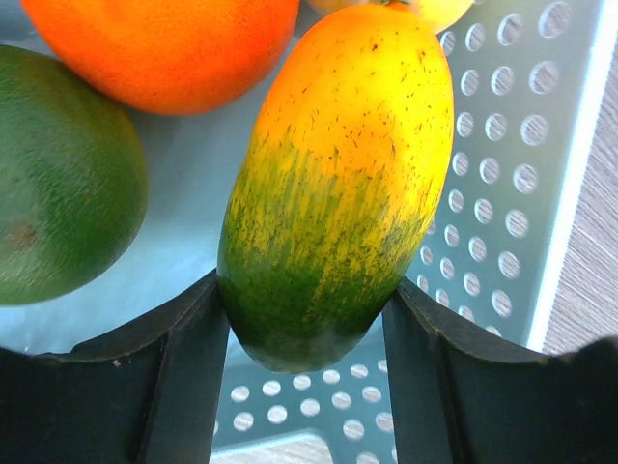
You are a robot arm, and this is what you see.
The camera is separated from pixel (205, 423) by 11.0 cm.
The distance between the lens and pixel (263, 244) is 9.6 cm.
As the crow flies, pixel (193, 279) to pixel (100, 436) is 11.4 cm.
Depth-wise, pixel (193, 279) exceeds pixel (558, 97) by 7.0 cm.
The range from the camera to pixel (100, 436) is 6.0 cm.
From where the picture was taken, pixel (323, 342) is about 11.0 cm away.
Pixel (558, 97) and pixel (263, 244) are 8.9 cm apart.
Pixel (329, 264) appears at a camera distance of 9.4 cm.
